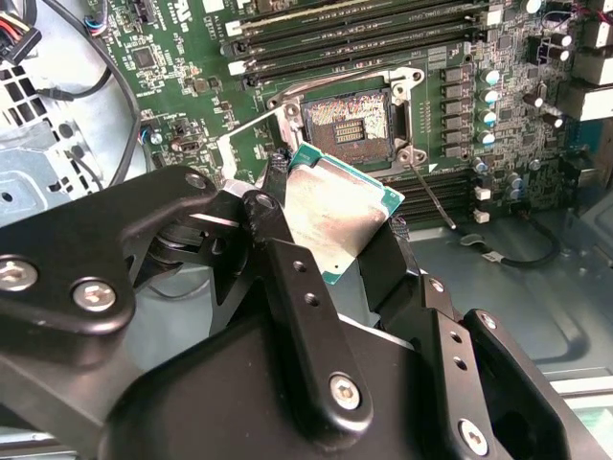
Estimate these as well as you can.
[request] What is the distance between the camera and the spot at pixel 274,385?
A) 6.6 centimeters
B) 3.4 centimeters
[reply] A
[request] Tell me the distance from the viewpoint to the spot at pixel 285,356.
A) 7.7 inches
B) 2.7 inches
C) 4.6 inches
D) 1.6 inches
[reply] B
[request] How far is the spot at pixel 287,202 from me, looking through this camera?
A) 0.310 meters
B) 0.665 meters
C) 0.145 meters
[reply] C
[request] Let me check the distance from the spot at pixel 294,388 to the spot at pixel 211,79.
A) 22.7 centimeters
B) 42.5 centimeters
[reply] A
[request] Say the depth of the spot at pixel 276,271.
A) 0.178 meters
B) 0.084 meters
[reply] B
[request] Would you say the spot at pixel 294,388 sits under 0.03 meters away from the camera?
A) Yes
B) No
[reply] B
